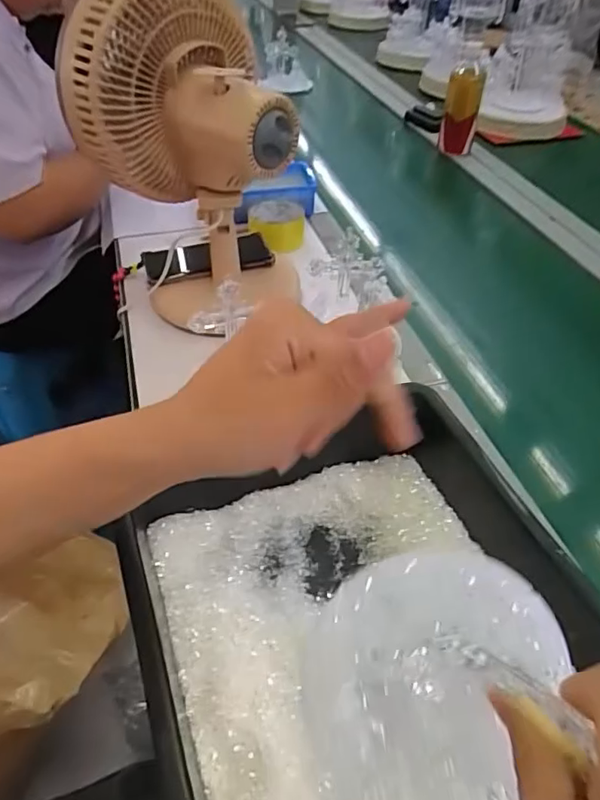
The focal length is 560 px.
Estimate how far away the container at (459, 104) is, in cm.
101.6
